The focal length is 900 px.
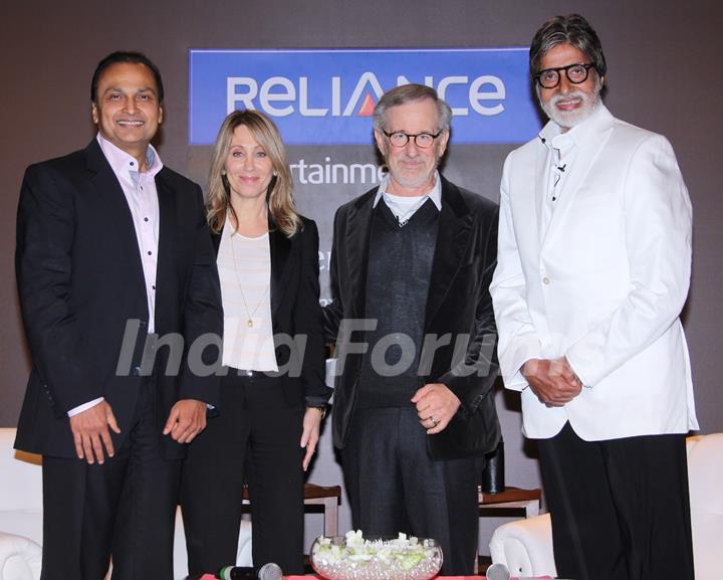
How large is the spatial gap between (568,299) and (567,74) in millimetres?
712

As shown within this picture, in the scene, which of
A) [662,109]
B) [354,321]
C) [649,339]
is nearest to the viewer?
[649,339]

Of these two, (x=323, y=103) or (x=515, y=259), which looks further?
(x=323, y=103)

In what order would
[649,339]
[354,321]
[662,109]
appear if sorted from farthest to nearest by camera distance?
[662,109] → [354,321] → [649,339]

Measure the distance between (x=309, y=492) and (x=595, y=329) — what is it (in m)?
2.23

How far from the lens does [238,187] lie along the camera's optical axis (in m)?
3.28

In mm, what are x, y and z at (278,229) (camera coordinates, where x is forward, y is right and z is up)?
(3311, -305, 222)

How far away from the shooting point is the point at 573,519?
2717 mm

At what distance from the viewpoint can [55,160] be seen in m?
2.84

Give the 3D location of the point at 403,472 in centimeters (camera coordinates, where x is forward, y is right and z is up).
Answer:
(306, 14, -62)

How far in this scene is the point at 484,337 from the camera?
3127 millimetres

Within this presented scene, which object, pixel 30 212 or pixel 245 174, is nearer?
pixel 30 212

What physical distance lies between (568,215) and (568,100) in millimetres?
383

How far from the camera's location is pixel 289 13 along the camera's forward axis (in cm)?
475

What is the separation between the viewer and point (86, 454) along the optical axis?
2.68 meters

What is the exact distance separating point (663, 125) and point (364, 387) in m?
2.52

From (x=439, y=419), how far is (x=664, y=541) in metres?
0.79

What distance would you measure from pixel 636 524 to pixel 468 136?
8.72 ft

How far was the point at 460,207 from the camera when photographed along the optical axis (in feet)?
10.5

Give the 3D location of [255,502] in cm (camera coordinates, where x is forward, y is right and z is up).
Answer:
(317, -37, -75)

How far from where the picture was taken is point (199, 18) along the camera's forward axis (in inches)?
188

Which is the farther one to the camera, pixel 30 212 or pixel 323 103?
pixel 323 103

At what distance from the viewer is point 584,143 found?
2.83 metres
